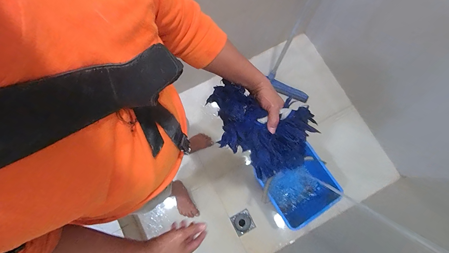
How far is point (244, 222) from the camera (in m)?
1.275
